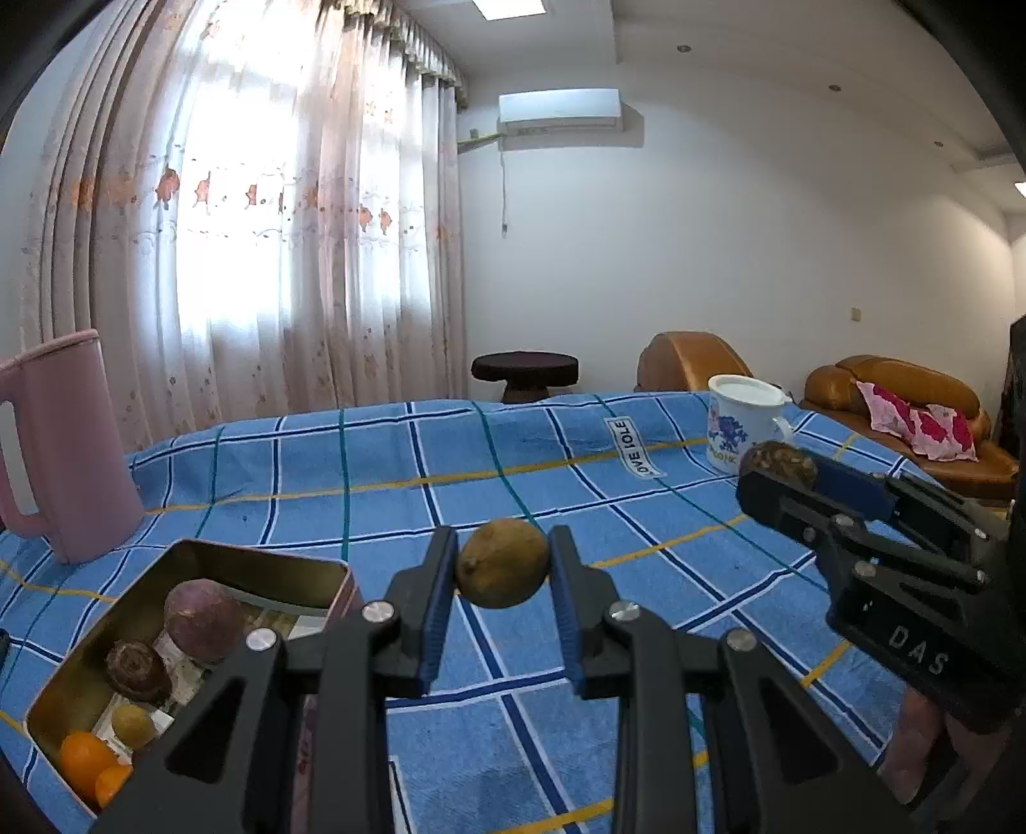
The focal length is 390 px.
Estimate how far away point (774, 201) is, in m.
1.812
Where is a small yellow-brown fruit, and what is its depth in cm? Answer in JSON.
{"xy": [504, 563], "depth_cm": 10.4}
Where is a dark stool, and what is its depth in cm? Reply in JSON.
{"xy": [524, 373], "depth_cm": 207.4}
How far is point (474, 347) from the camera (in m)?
2.650
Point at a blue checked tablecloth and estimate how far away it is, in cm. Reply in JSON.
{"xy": [449, 475], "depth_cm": 38.9}
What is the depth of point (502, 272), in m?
2.468
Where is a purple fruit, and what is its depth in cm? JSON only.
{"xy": [202, 620], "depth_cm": 14.6}
